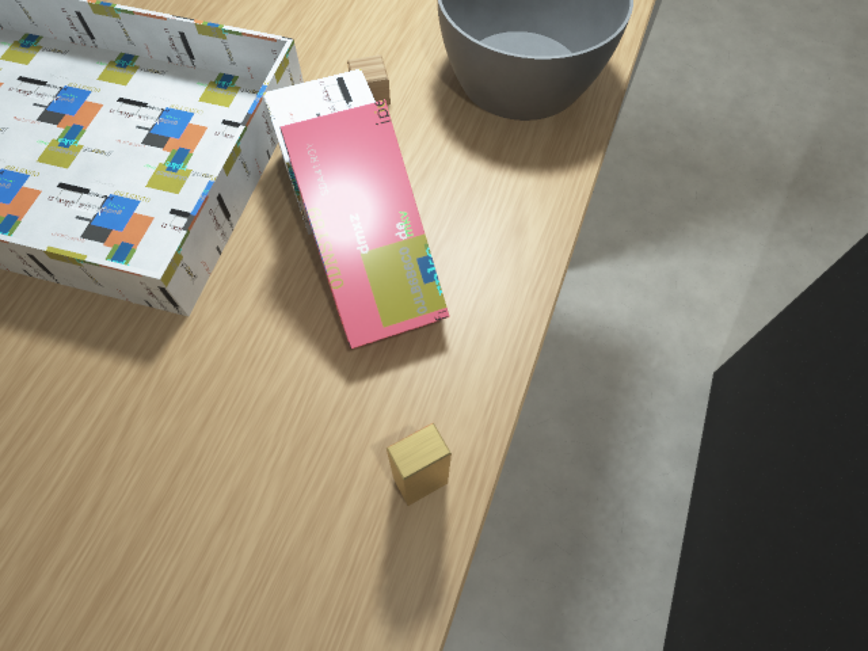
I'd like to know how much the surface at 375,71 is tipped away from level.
1°.
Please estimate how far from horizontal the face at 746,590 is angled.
90°.
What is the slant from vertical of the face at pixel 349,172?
57°.
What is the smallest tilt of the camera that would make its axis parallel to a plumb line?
27°.
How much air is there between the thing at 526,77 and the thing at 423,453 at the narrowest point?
28.0cm.
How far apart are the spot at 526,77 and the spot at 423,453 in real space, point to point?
30.0cm.
